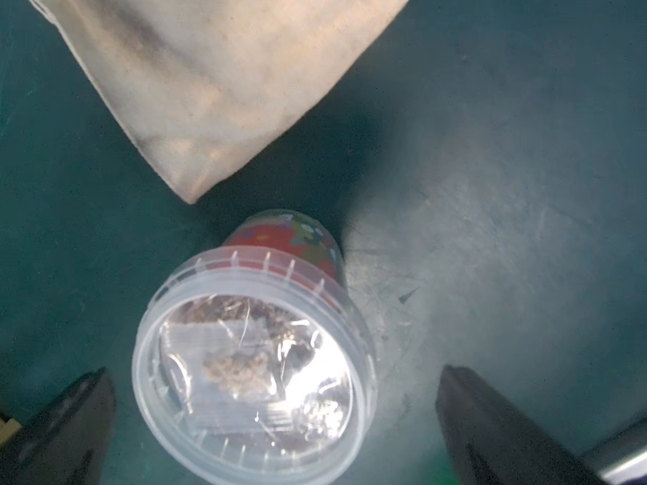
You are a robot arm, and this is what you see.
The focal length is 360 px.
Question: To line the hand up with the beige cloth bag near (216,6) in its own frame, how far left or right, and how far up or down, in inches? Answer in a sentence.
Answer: To line the gripper up with the beige cloth bag near (216,6) in its own frame, it should move 0.8 in left and 3.4 in up.

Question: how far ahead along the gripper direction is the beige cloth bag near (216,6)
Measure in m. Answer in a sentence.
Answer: For the fingertips to be even with the beige cloth bag near (216,6), the arm must advance 0.078 m.

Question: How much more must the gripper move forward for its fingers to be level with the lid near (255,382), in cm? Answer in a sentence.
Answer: The forward distance from the fingertips along the gripper's axis to the lid near (255,382) is 0.6 cm.

